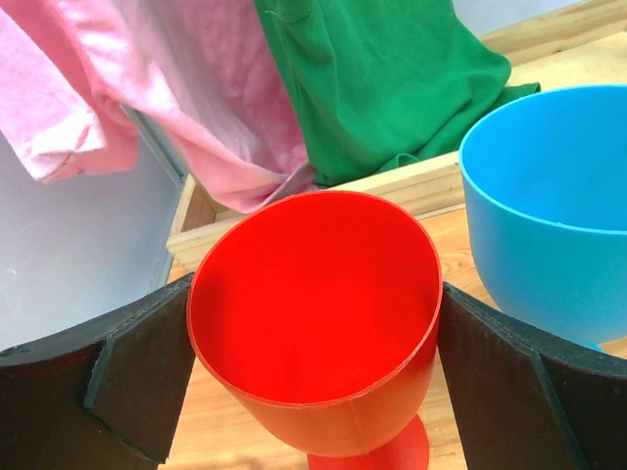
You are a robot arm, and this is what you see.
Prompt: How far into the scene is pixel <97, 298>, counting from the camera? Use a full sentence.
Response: From the viewpoint of this photo, pixel <97, 298> is 39 cm away.

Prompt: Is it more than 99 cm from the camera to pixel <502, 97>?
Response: no

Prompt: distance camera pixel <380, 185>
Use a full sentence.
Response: Pixel <380, 185> lies at roughly 33 cm from the camera.

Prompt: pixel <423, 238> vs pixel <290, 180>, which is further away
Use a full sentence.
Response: When pixel <423, 238> and pixel <290, 180> are compared by camera distance, the farther is pixel <290, 180>.

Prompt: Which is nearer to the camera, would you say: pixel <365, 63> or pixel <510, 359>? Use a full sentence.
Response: Of pixel <510, 359> and pixel <365, 63>, the one nearer the lens is pixel <510, 359>.

